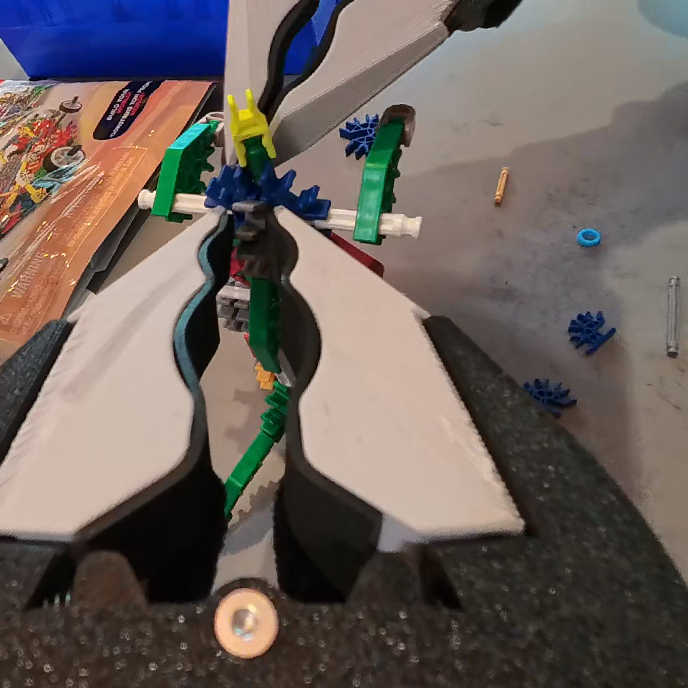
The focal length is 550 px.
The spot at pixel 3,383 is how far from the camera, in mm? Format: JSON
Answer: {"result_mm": 77}
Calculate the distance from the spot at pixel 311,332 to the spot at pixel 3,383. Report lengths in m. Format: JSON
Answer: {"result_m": 0.050}
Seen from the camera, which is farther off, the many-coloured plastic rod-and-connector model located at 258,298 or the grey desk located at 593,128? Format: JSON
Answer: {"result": "grey desk"}
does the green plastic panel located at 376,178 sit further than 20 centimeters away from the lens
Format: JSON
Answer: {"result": false}
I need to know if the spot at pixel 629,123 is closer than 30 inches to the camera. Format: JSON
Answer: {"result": true}
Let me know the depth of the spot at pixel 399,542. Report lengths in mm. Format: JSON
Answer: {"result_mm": 68}
